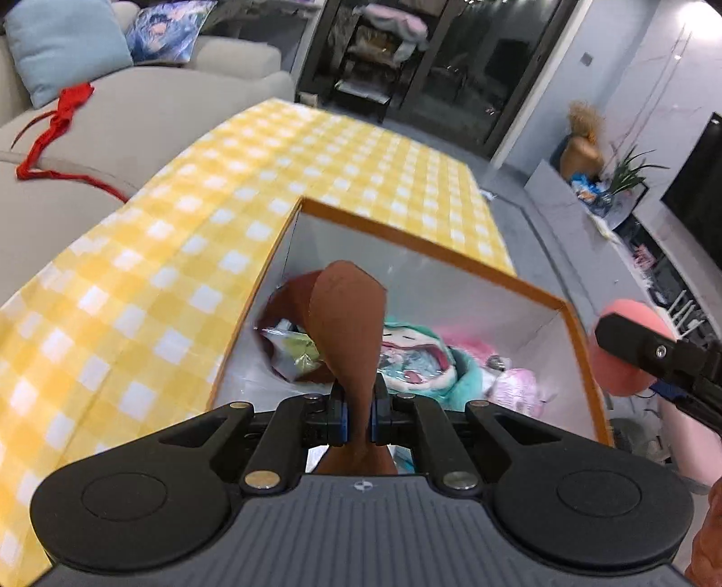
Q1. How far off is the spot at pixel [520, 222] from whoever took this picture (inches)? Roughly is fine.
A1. 70

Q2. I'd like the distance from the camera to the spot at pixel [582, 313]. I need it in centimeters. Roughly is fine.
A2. 135

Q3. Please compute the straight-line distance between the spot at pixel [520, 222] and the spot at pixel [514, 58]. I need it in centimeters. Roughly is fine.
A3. 137

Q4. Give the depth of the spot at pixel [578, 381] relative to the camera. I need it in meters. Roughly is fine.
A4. 0.26

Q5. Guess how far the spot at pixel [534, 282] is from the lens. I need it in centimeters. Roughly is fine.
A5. 136

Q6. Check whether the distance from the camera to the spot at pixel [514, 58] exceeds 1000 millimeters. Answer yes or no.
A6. Yes.

